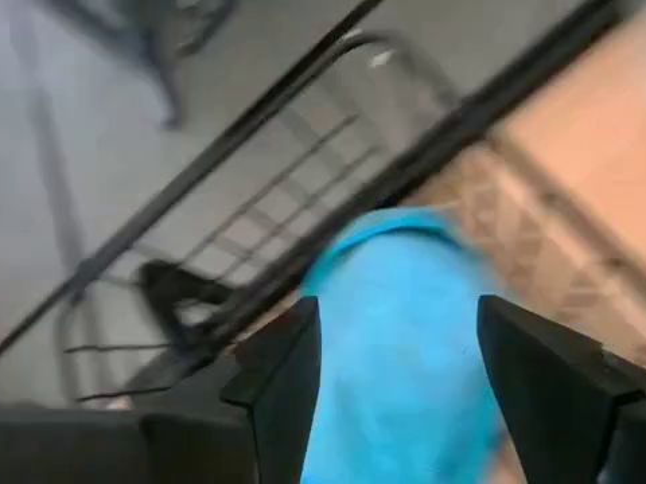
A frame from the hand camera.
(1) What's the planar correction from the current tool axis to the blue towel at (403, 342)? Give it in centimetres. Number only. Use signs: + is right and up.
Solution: [+1.3, -7.0]
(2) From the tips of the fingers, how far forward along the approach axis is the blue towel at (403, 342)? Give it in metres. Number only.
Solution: 0.101
